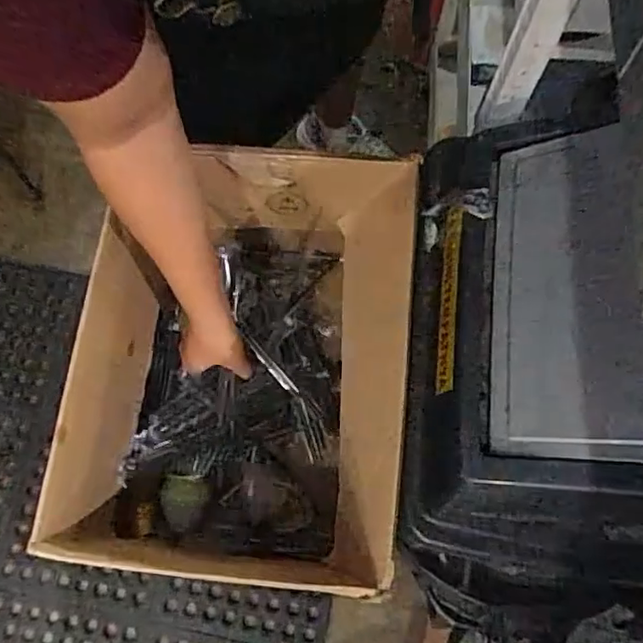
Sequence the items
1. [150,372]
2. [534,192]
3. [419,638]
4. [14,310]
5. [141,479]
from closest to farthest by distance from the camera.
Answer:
[534,192] → [150,372] → [141,479] → [419,638] → [14,310]

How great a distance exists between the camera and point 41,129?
1.311 meters

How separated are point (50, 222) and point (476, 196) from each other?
1.056 meters

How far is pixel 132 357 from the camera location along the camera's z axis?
0.626m

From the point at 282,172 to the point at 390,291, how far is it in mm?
170

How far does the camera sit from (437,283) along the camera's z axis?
0.660 metres

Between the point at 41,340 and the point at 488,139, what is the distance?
1.018m

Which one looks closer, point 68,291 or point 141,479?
point 141,479

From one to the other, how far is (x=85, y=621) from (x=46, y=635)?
7.3 centimetres

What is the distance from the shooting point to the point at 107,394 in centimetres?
56.7

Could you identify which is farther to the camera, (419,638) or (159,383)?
(419,638)

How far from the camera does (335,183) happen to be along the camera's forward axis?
2.059 ft

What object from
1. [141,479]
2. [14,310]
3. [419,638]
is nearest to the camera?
[141,479]

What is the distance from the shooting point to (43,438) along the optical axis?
119.0cm

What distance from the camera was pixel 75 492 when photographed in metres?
0.522

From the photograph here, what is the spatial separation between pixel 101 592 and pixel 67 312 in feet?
1.902

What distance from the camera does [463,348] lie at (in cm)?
56.1

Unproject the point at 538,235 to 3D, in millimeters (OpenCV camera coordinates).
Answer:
(203, -80, 570)

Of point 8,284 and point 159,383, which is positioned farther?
point 8,284

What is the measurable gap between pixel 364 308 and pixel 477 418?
158 mm

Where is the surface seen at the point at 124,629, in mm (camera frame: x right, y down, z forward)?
(-355, 555, 1052)

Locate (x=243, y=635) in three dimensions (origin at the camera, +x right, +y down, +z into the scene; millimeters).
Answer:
(-139, 556, 1046)

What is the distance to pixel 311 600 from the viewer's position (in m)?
1.073
